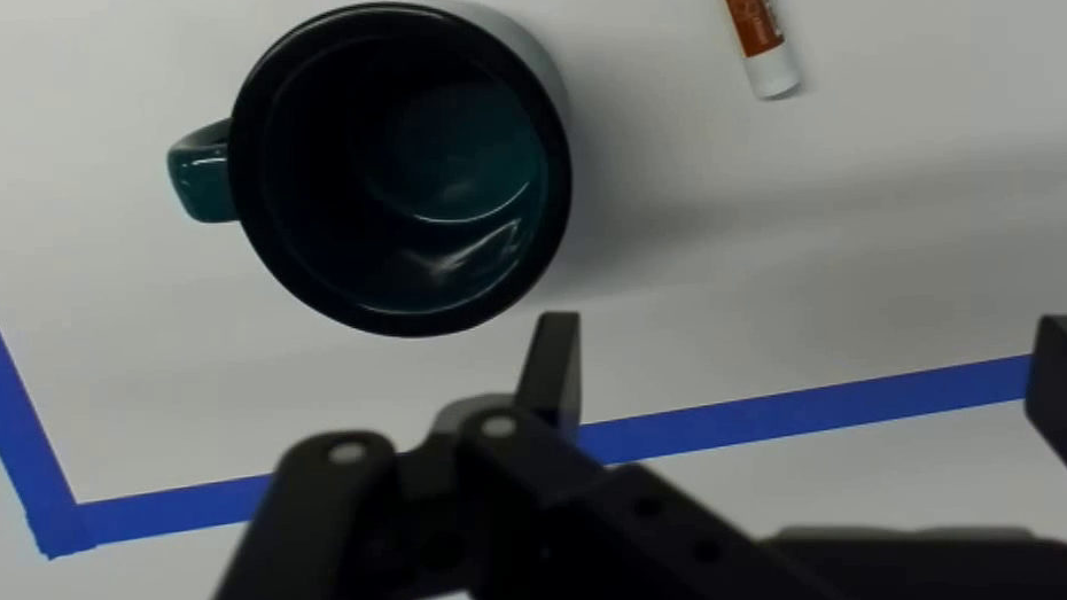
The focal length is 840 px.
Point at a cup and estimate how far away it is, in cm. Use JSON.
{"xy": [382, 163], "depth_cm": 33.3}
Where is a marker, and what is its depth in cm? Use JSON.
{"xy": [770, 65], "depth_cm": 33.5}
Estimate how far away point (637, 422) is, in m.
0.396
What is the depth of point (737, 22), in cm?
32.7
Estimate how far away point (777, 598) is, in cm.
7.6
